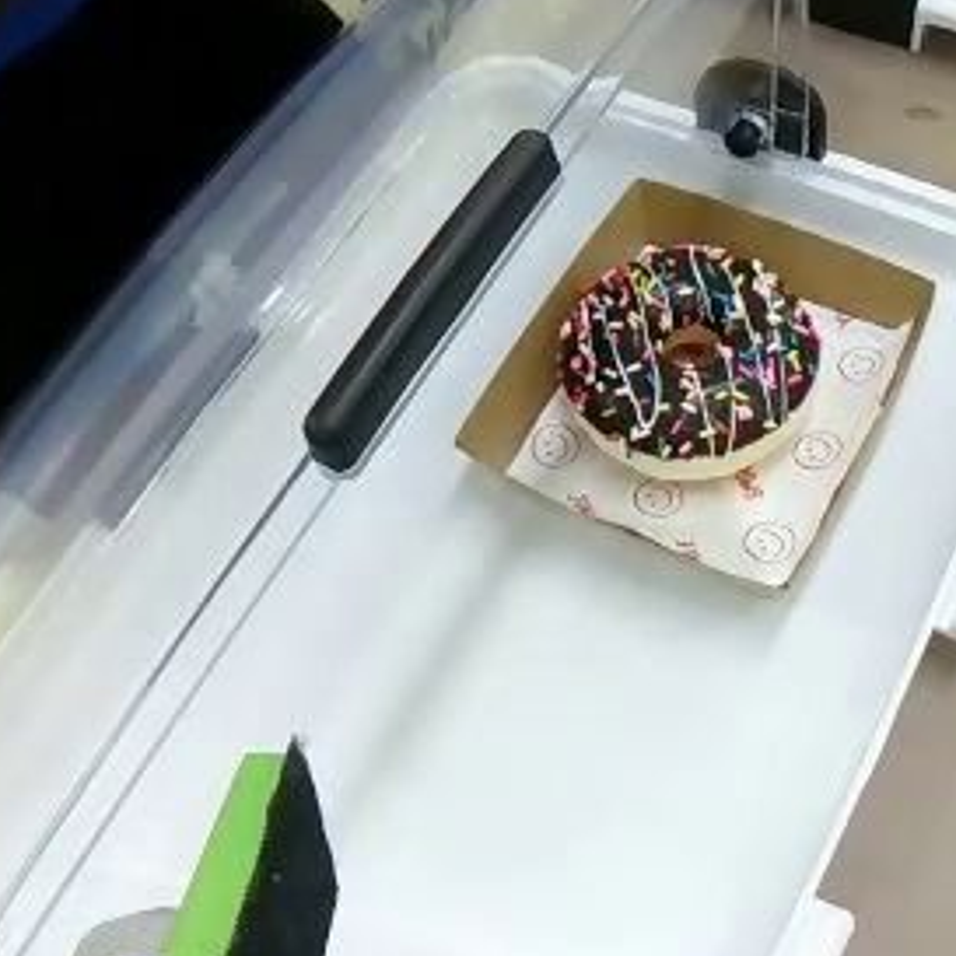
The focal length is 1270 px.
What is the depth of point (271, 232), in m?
0.317
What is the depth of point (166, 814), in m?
0.399
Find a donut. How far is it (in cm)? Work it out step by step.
Location: (688, 351)
Edges: (558, 362), (817, 362)
Apparent span = 817 - 558 = 259 px
Actual span ~ 9.2 cm
Distance from the camera = focal length * actual span / apparent span = 1270 * 9.2 / 259 = 45.1 cm
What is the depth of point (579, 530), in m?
0.453
